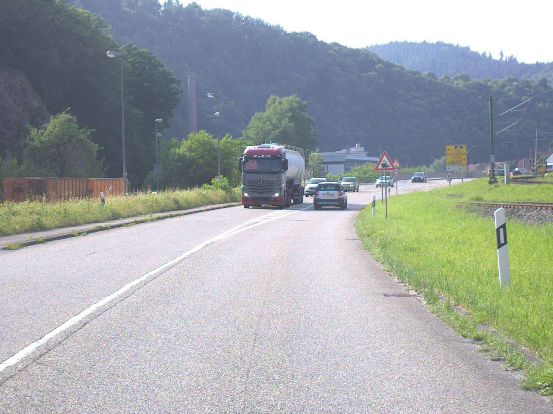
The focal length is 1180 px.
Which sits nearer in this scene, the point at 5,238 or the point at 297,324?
the point at 297,324

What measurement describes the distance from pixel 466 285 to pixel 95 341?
5181 millimetres

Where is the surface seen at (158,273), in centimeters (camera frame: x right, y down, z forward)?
(-201, 113, 2012)

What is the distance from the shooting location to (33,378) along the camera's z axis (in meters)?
9.42

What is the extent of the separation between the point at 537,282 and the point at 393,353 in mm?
4325

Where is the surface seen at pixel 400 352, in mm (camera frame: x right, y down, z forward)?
(1138, 1328, 10871)

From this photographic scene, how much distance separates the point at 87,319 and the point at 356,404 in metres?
5.67

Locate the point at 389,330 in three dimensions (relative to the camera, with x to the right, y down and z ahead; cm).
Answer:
(120, 130, 1257)

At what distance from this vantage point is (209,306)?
15041 mm

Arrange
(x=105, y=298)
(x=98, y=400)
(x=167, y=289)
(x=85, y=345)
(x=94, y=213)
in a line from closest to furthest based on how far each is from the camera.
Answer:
(x=98, y=400) < (x=85, y=345) < (x=105, y=298) < (x=167, y=289) < (x=94, y=213)

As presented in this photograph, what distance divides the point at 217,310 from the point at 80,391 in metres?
5.72

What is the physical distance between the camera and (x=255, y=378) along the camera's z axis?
372 inches

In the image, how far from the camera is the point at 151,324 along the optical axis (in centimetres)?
1308

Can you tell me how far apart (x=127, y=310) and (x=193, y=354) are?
3682 mm

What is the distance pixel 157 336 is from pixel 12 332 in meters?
1.53

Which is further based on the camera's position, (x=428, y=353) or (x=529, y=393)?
(x=428, y=353)

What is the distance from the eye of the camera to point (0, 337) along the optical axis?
38.6 ft

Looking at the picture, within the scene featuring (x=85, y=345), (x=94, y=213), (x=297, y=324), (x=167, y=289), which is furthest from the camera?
(x=94, y=213)

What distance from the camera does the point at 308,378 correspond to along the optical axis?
30.9 feet

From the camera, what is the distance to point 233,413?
7914 mm

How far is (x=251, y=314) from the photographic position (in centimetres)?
1413

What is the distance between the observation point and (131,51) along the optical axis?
60825 mm
